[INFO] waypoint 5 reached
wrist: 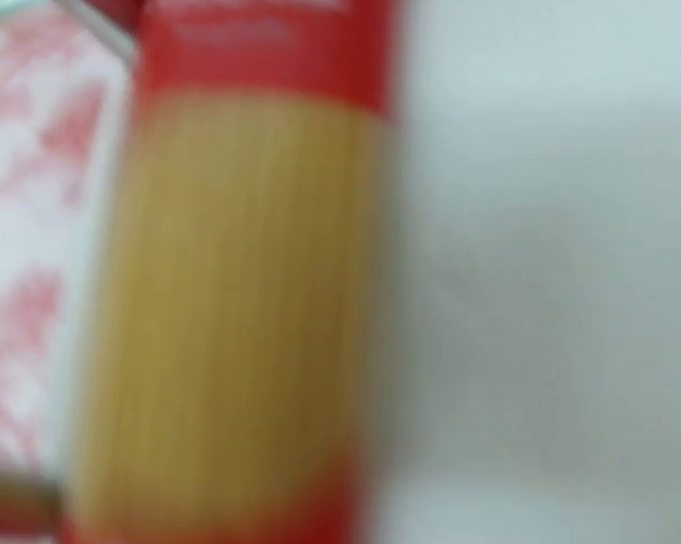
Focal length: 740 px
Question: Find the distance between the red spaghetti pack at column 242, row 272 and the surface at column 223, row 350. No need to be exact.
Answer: 2 cm

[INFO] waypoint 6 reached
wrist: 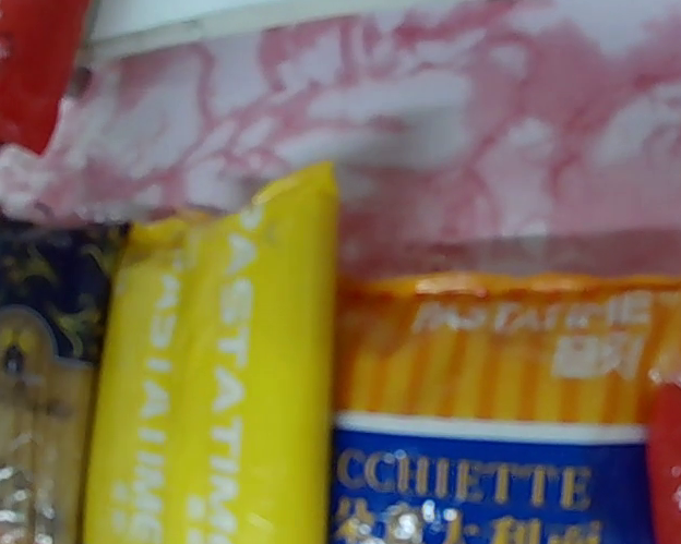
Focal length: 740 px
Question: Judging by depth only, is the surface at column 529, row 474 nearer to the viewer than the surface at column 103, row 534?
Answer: Yes

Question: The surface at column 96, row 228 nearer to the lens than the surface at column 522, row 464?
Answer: No

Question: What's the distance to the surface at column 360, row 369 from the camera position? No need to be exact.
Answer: 24 cm

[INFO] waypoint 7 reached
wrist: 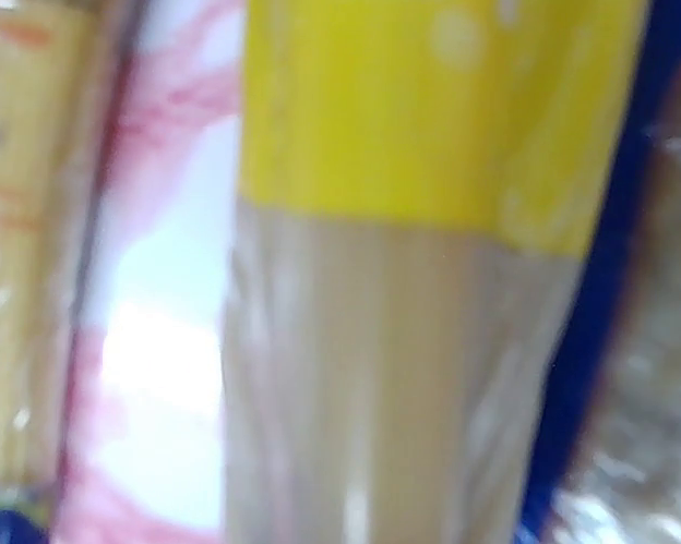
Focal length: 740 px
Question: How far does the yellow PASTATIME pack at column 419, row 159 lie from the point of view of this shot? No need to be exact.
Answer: 6 cm

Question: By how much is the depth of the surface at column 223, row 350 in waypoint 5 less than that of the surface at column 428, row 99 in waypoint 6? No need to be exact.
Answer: 14 cm

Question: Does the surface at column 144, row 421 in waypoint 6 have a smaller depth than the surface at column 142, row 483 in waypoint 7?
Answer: No

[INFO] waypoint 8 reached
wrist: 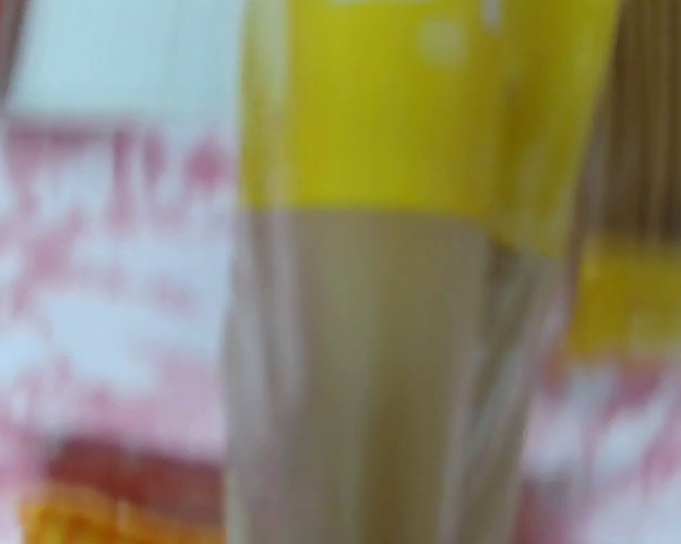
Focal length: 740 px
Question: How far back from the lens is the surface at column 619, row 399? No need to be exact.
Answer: 23 cm

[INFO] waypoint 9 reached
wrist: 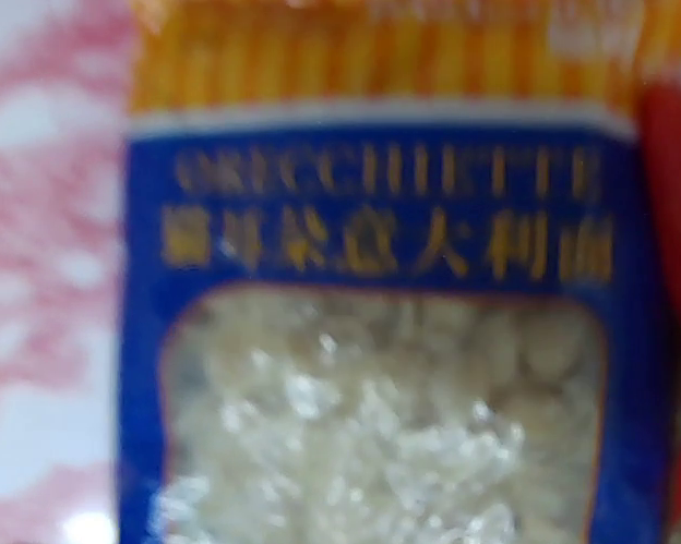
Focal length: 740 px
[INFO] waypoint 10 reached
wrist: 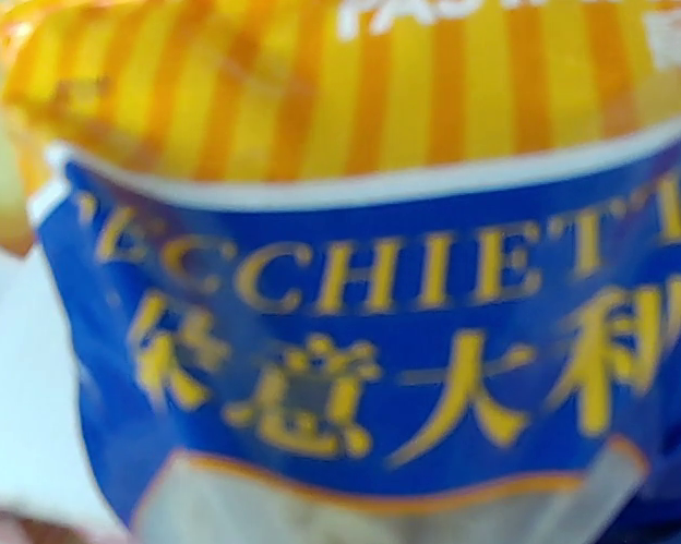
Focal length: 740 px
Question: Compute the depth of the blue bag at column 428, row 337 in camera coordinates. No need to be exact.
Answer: 8 cm

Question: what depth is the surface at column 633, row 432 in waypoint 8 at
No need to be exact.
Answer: 23 cm

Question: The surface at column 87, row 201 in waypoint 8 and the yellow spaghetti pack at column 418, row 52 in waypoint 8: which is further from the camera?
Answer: The surface at column 87, row 201 in waypoint 8

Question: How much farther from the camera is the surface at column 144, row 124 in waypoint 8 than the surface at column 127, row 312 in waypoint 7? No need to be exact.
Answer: 8 cm

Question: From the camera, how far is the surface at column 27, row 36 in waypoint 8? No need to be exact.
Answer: 17 cm

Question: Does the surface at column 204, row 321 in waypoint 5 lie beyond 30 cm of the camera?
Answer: No

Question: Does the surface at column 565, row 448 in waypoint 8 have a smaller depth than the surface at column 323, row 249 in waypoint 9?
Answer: No

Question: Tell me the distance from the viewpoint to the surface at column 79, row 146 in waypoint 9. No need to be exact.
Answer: 25 cm

